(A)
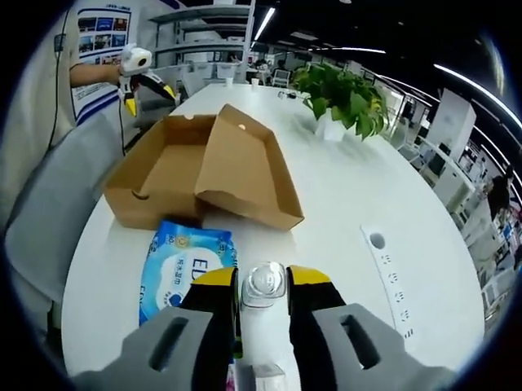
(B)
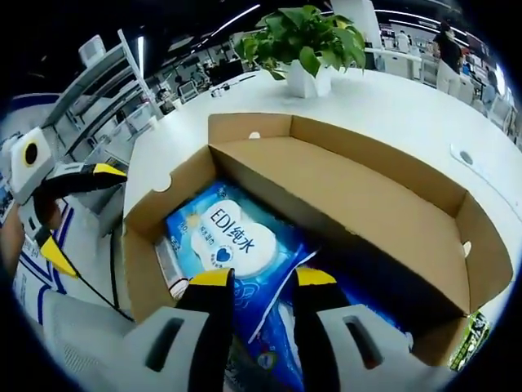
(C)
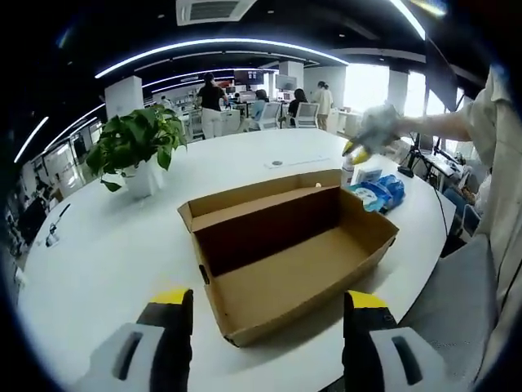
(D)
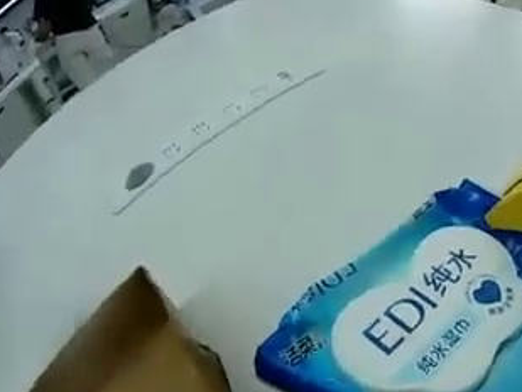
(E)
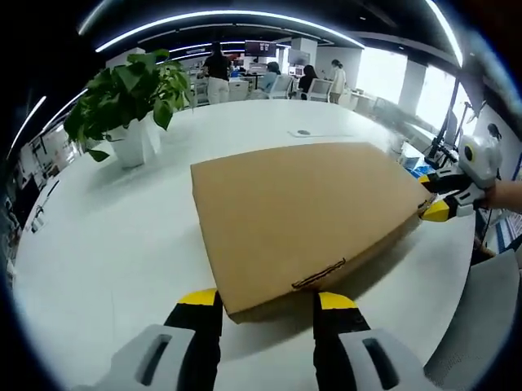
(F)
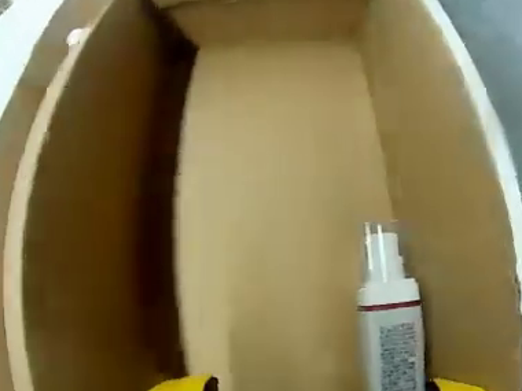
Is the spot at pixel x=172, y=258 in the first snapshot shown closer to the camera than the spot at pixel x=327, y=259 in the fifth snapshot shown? No.
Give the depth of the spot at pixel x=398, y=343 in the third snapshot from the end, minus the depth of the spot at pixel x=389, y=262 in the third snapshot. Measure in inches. -5.5in.
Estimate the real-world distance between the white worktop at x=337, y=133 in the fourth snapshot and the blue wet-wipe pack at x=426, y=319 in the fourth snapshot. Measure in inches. 8.6in.
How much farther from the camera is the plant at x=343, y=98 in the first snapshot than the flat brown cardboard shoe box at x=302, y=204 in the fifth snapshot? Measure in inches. 12.3in.
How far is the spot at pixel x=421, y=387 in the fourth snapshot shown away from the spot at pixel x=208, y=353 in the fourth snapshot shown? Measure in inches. 3.7in.
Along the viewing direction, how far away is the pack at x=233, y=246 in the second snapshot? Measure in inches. 6.1in.
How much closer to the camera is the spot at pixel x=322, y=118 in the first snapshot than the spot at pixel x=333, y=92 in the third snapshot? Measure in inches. 143.7in.
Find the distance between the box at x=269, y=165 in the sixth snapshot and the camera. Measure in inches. 6.6in.
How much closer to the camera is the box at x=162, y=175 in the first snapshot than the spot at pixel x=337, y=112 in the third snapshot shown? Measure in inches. 121.9in.
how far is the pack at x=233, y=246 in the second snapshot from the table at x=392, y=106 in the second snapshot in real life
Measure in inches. 19.0in.
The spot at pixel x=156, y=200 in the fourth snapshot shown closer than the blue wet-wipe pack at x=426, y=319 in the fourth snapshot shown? No.
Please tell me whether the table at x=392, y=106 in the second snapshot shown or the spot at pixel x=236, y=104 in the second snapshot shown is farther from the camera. The spot at pixel x=236, y=104 in the second snapshot shown.
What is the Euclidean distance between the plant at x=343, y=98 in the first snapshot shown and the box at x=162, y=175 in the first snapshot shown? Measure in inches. 21.9in.
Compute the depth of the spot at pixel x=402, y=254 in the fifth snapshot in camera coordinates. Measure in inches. 8.1in.
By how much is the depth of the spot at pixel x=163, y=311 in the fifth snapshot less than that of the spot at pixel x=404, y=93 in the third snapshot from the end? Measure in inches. 8.0in.
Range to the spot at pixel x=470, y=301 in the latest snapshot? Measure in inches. 3.0in.
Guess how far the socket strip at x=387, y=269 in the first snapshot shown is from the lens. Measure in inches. 9.2in.
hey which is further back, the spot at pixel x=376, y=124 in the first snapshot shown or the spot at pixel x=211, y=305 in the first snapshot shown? The spot at pixel x=376, y=124 in the first snapshot shown.
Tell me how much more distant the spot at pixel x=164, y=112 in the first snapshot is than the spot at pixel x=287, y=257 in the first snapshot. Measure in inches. 50.6in.
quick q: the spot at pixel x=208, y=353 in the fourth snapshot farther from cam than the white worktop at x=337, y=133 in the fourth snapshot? No.
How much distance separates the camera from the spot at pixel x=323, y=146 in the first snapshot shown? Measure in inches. 21.7in.
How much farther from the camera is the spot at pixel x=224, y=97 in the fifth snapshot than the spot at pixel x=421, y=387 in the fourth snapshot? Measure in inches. 79.6in.
